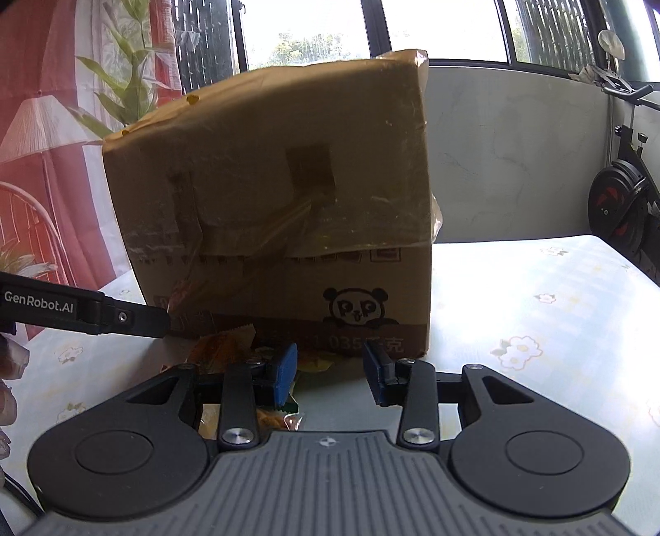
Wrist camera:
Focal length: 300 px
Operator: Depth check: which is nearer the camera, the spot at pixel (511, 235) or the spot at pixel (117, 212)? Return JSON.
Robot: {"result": "spot at pixel (117, 212)"}
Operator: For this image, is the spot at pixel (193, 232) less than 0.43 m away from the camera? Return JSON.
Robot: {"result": true}
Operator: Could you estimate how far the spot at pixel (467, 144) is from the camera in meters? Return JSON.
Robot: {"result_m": 1.31}
